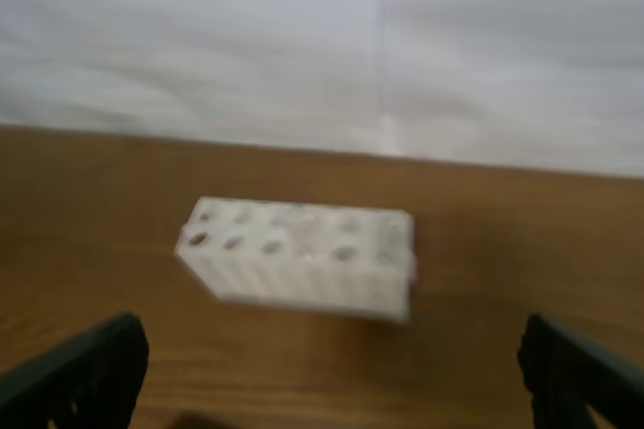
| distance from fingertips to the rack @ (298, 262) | 7.7in |
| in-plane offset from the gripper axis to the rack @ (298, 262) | left 1.1in, down 3.7in |
